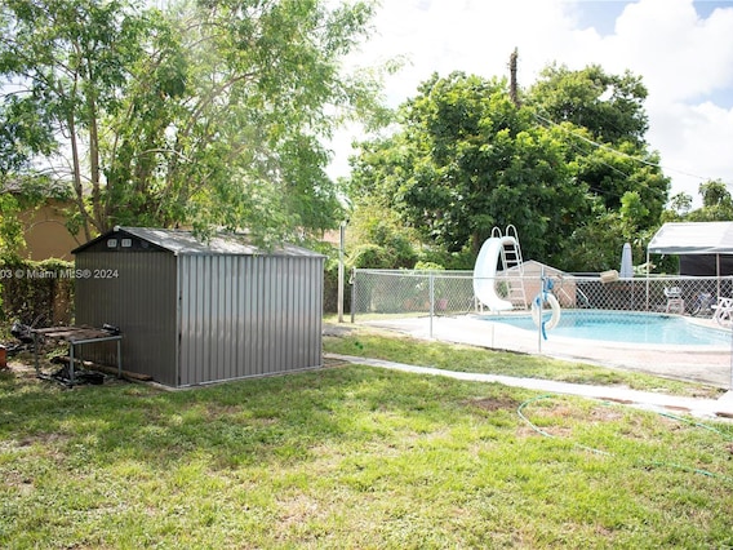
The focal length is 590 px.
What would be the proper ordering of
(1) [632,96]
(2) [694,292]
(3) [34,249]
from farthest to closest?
1. (1) [632,96]
2. (2) [694,292]
3. (3) [34,249]

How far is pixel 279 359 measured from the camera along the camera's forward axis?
9.17 meters

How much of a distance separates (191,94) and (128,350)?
4934 millimetres

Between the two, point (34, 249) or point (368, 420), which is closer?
point (368, 420)

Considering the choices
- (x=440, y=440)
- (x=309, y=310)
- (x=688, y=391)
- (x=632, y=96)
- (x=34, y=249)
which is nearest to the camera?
(x=440, y=440)

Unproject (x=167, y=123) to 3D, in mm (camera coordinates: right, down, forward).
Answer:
(-3665, -2788, 10813)

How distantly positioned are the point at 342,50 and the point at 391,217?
1406 centimetres

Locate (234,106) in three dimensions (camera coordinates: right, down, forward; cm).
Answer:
(-241, -307, 1071)

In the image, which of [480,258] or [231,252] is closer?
[231,252]

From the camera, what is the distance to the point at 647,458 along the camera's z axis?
17.3 ft

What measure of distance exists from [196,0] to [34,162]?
3.93 m

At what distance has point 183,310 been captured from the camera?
7.91 metres

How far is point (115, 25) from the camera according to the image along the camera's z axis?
9.09 metres

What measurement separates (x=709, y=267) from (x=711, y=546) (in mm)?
21435

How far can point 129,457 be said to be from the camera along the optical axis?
5.16 metres

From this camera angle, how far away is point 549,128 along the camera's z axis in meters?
30.1

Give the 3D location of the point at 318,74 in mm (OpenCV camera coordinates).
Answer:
(-877, -3638, 10664)

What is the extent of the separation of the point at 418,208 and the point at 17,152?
1679 centimetres

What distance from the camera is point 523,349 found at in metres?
11.7

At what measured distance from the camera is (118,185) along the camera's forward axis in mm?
10820

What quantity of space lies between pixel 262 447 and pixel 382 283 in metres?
13.7

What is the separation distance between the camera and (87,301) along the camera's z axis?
987 centimetres
